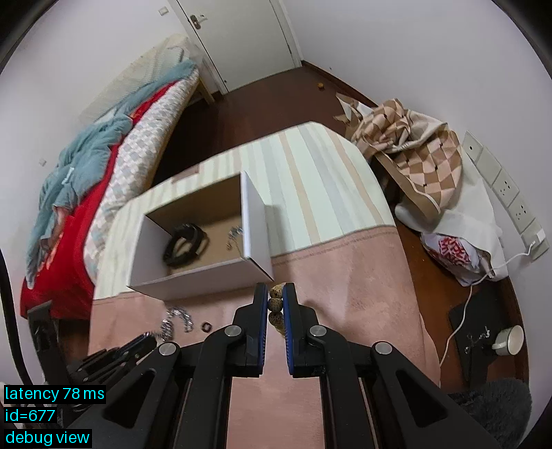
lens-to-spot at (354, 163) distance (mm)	296
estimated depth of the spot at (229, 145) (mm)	1253
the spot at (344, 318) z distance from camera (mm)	197
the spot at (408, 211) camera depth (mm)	592
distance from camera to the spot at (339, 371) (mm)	51
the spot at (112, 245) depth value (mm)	401
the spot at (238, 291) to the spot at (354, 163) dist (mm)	247
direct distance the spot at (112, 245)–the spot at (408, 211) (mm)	852
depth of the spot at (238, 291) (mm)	249
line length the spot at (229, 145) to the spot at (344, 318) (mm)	1289
